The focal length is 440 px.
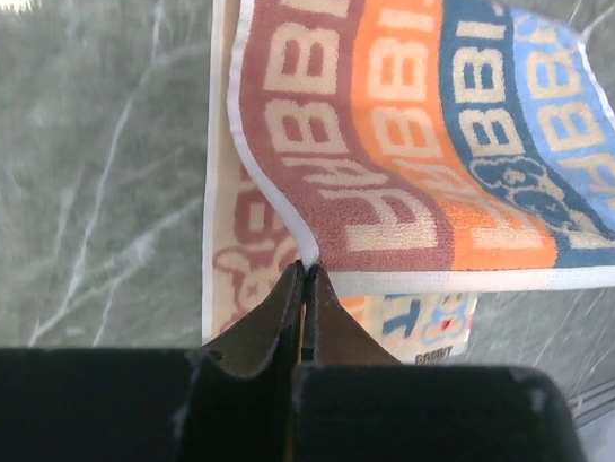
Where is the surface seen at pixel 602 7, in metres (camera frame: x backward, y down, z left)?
(-0.352, -0.187, -0.247)

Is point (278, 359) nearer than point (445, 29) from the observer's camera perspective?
Yes

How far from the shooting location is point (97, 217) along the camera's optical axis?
0.222m

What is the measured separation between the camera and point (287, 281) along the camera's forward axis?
12.6 cm

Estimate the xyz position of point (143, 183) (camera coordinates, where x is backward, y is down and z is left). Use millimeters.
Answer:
(-227, -24, 83)

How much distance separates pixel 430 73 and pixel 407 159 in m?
0.063

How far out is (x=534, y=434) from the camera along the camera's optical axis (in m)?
0.030

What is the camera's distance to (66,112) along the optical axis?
20.0cm

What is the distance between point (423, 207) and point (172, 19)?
14.6cm

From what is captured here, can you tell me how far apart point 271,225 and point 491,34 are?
0.190 m

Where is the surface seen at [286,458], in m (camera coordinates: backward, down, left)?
(-0.070, 0.036, 0.003)

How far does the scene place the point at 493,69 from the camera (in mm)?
285

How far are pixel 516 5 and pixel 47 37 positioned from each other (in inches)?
11.68

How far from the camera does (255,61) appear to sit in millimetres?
224

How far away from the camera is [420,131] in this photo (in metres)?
0.263

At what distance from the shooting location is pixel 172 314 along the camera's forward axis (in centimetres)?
26.1

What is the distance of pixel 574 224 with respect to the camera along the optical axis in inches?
8.43

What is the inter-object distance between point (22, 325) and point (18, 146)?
0.089 meters

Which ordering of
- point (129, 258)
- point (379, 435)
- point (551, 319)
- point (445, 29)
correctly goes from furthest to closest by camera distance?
point (551, 319) > point (445, 29) > point (129, 258) > point (379, 435)

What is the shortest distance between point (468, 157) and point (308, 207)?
0.151m

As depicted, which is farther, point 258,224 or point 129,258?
point 258,224

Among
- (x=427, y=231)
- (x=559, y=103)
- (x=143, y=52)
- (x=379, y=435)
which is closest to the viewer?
(x=379, y=435)

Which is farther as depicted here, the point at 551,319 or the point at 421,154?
the point at 551,319
